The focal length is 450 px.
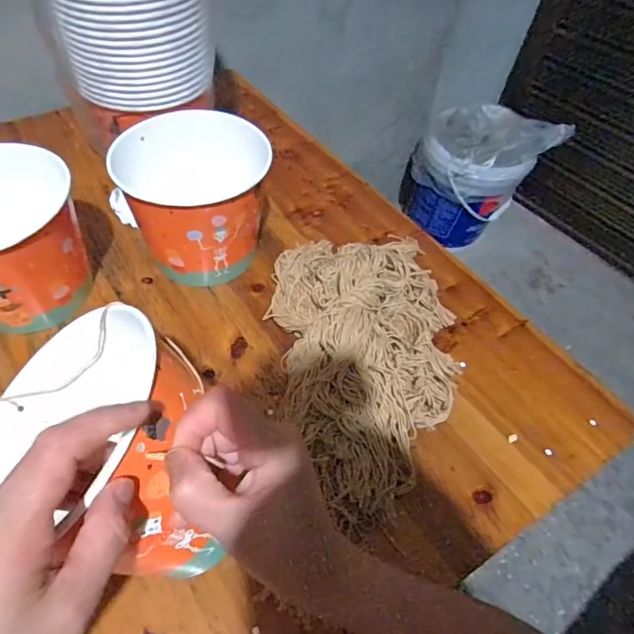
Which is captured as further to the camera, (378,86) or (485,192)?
(485,192)

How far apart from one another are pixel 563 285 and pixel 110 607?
5.066 feet

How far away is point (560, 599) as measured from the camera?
0.995 meters

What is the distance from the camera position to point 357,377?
1.376 ft

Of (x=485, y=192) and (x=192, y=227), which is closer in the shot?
(x=192, y=227)

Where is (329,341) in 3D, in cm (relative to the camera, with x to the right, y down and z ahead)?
(1.0, 2.3, 43.2)

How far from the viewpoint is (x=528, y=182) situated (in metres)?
1.656

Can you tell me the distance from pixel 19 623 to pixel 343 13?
117.7cm

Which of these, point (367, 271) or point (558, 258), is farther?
point (558, 258)

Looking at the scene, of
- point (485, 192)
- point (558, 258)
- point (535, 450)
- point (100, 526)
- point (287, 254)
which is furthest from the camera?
point (558, 258)

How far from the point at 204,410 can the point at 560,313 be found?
151.7 centimetres

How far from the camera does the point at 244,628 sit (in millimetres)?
334

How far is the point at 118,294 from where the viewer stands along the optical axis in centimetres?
50.7

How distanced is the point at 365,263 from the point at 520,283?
4.115ft

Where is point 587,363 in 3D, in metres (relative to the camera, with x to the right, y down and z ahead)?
(0.814, 0.138, 1.459)

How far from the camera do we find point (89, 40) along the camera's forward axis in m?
0.453

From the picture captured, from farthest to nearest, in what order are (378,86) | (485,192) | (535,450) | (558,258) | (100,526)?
(558,258) → (485,192) → (378,86) → (535,450) → (100,526)

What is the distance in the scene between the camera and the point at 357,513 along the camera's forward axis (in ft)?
1.208

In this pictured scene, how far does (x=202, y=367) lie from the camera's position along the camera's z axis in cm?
46.0

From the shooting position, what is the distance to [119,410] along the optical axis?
0.193 m

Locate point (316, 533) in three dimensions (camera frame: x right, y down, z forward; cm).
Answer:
(-0.2, 17.3, 36.4)

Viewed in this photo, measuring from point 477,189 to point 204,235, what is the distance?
3.623ft

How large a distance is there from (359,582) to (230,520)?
0.605 feet
